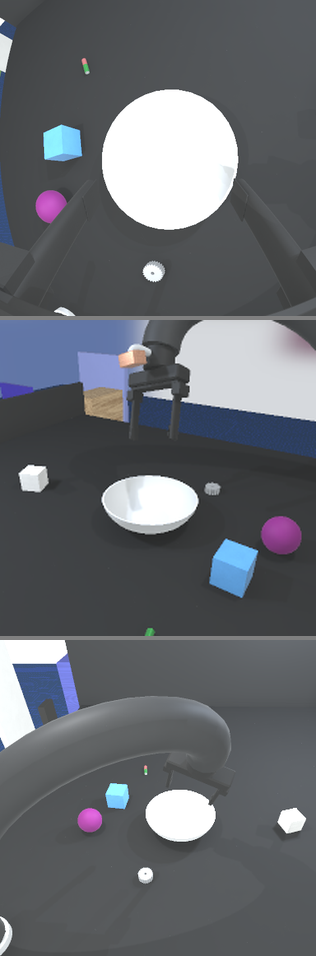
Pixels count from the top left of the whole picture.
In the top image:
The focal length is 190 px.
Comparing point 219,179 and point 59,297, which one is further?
point 59,297

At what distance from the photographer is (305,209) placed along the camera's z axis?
226 mm

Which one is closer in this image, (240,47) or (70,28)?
(240,47)

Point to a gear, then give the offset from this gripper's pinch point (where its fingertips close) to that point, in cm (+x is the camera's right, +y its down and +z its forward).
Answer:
[153, 271], offset (-1.3, 16.4, 14.0)

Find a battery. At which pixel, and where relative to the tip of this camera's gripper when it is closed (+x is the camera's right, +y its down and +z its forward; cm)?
(86, 66), offset (-16.2, -22.4, 22.3)

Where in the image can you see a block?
[62, 143]

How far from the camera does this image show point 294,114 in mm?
242

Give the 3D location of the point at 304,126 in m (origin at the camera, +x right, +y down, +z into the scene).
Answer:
(0.233, -0.051, 0.236)

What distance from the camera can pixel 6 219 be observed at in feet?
5.812

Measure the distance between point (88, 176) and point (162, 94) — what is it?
20.5cm

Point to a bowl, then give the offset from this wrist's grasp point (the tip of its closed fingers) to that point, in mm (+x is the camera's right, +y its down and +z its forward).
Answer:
(170, 159), offset (14, -22, 158)

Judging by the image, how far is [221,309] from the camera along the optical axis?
0.249 meters

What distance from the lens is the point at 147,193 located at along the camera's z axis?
292 mm

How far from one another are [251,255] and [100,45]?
1.673 ft

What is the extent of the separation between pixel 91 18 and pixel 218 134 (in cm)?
45.0

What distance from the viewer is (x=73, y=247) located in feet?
1.135

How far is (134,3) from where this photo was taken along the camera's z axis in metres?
0.352

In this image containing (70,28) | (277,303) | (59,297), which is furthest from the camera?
(70,28)

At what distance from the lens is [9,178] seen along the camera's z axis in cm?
43.5

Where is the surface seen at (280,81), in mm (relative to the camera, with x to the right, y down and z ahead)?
(204, -127, 251)

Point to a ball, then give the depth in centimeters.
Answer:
(49,204), 30.0 centimeters

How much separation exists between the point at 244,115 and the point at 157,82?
0.156m
